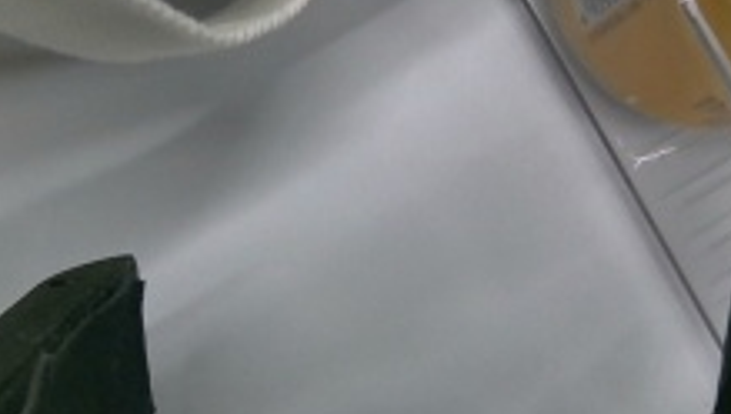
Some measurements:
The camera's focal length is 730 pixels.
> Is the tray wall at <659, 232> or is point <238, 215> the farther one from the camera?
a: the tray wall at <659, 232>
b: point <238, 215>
a
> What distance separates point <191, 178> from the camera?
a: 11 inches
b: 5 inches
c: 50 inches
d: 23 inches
b
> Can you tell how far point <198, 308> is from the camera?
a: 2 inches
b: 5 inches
b
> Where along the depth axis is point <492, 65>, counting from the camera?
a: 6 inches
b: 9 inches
a
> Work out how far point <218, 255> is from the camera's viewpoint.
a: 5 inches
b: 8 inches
a
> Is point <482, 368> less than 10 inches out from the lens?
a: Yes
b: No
a
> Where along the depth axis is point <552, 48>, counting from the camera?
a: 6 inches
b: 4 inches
a
